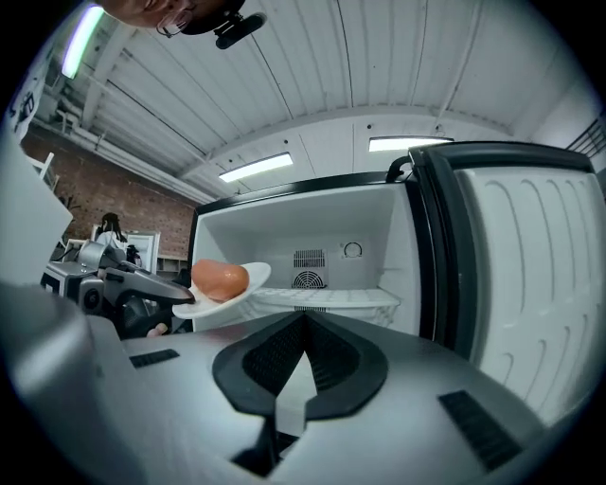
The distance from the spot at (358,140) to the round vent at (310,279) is 2281mm.
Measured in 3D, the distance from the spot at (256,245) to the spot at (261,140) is 1768mm.
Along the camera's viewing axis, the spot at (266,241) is 432mm out.
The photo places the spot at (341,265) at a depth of 365mm.
